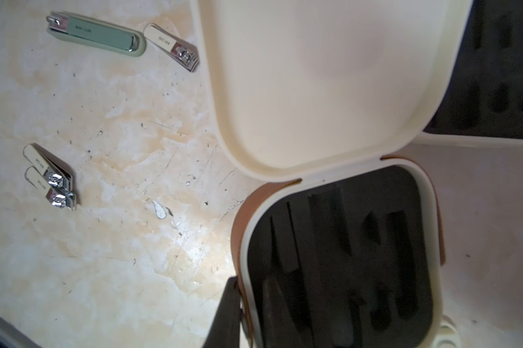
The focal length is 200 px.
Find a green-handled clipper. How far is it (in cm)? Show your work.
Position in the image: (75, 28)
Opposite edges: (48, 22), (145, 44)
Size in pixels = √((145 - 48)² + (44 - 22)²) = 99 px
Real size ≈ 9.3 cm
Depth = focal length · real size / size in pixels = 200 · 9.3 / 99 = 18.8 cm
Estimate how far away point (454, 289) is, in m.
0.15
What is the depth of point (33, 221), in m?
0.19
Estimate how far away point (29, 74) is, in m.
0.19
